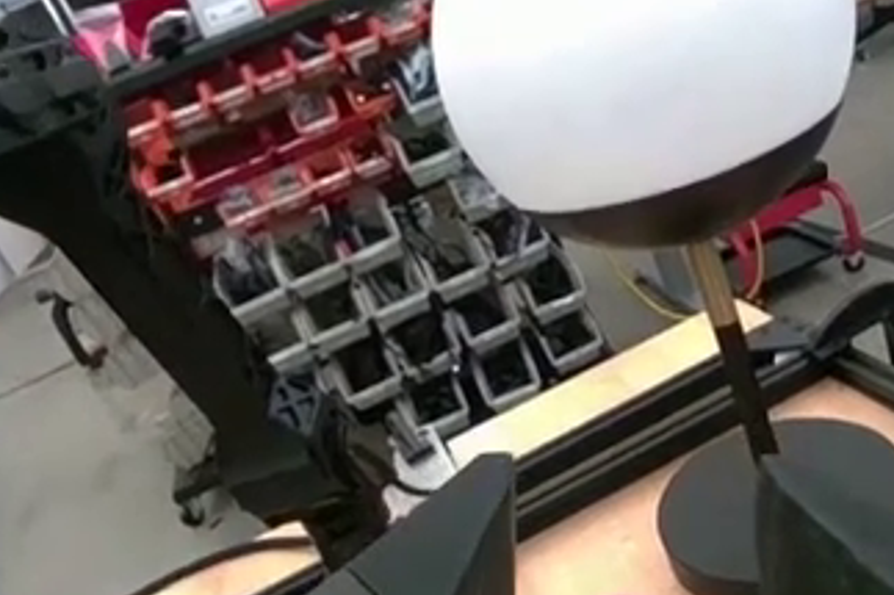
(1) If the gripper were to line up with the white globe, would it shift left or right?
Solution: right
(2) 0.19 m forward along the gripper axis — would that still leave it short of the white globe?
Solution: Yes.
